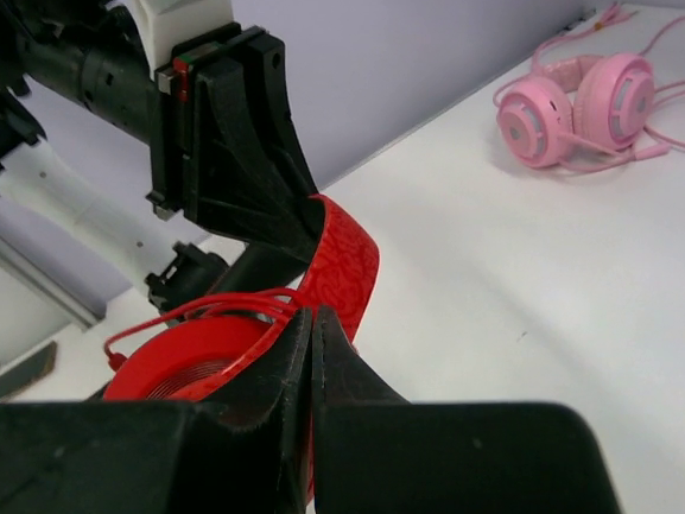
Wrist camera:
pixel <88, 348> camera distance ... 73.5 cm.
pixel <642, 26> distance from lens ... 67.8 cm.
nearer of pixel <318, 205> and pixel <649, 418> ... Pixel <318, 205>.
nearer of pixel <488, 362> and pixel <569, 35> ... Pixel <488, 362>.
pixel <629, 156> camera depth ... 50.8 cm.
